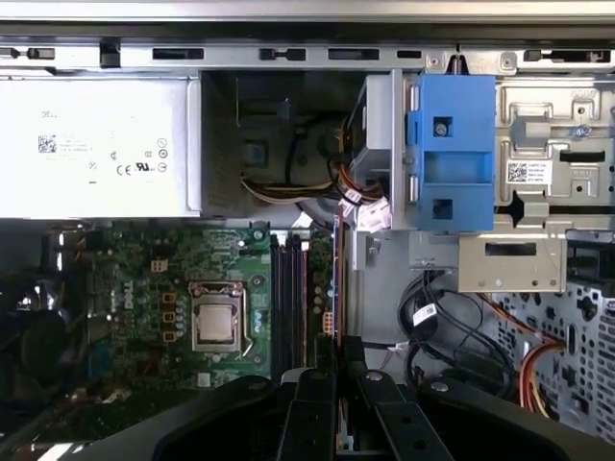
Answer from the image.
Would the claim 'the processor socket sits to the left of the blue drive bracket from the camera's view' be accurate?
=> yes
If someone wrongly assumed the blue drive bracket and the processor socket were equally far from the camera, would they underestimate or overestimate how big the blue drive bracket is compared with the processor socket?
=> overestimate
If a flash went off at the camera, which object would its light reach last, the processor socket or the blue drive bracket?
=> the processor socket
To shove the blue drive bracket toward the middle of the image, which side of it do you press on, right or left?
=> right
